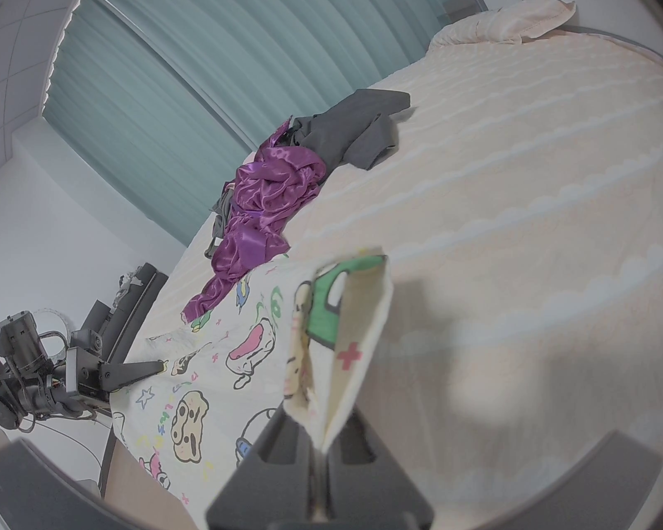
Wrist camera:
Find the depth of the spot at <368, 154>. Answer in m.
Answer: 0.289 meters.
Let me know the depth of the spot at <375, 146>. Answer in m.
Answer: 0.281 meters.
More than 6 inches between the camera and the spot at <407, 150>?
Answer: Yes.
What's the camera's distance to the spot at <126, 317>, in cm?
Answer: 145.5 centimeters.
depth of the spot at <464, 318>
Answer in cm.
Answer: 11.3 centimeters.
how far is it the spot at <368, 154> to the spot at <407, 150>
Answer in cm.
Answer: 5.5 centimeters.
